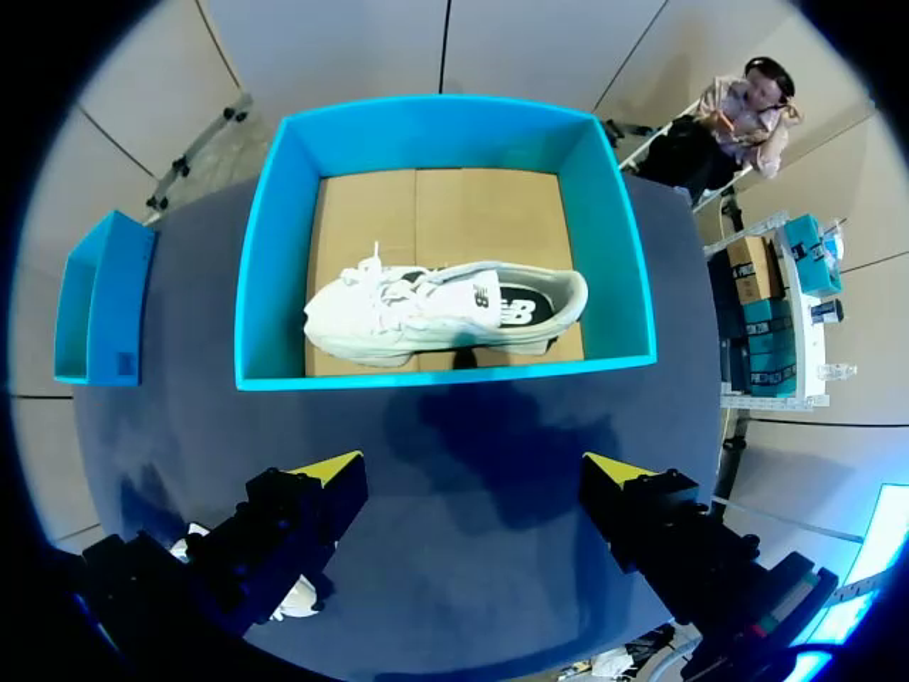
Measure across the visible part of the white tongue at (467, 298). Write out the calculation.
Physical size ≈ 6.4 cm
Endpoints: (428, 298), (500, 298)
Size in pixels = 500 - 428 = 72 px
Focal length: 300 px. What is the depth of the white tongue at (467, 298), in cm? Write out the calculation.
Depth = focal length * physical size / size in pixels = 300 * 6.4 / 72 = 26.7 cm
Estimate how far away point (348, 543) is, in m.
0.316
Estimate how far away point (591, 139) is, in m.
0.279
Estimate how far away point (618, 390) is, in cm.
38.1
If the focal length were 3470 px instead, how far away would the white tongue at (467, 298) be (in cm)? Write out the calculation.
Depth = focal length * physical size / size in pixels = 3470 * 6.4 / 72 = 308.4 cm
